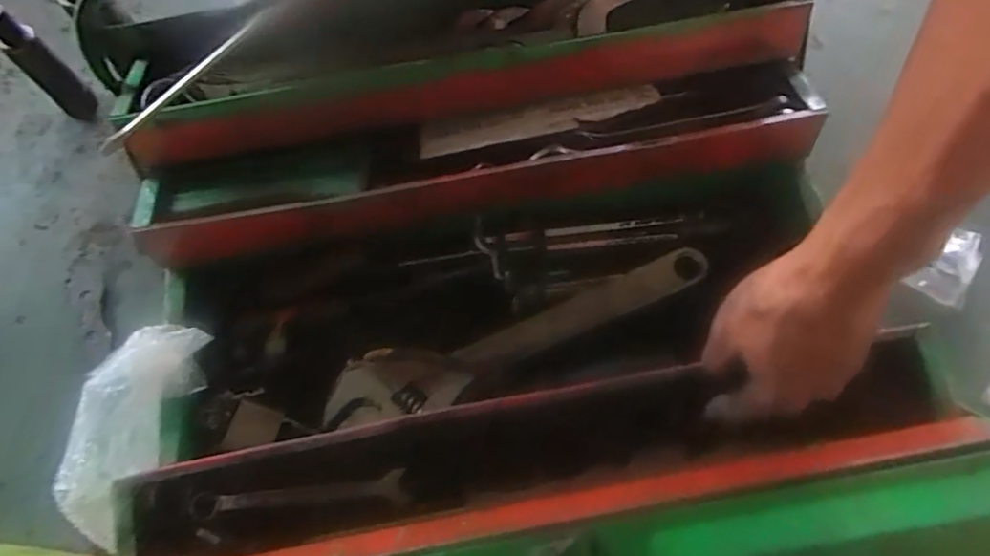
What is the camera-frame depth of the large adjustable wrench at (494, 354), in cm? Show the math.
Edges: (325, 408), (699, 281)
Real size across the line of sight ~ 34.9 cm
Apparent size = sqrt((699 - 325)**2 + (408 - 281)**2) = 395 px
Focal length ~ 600 px
Distance = focal length * real size / apparent size = 600 * 34.9 / 395 = 53.0 cm
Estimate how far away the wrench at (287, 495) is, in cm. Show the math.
Edges: (189, 507), (406, 492)
Real size across the line of sight ~ 15.1 cm
Apparent size = sqrt((406 - 189)**2 + (507 - 492)**2) = 218 px
Distance = focal length * real size / apparent size = 600 * 15.1 / 218 = 41.6 cm
